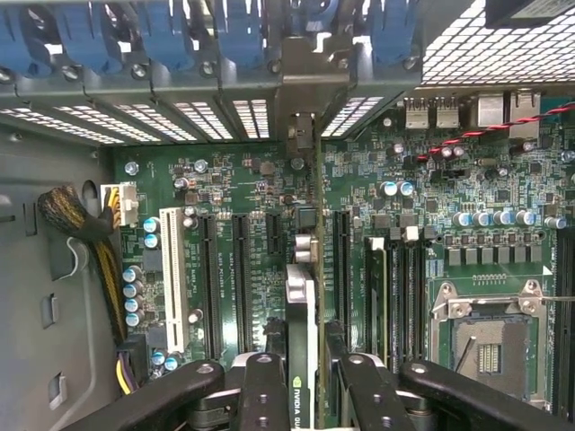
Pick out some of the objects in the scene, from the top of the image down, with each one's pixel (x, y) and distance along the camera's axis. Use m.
- black yellow power cable: [61, 206], 0.148 m
- green motherboard: [441, 261], 0.224 m
- black yellow power cable: [124, 386], 0.188 m

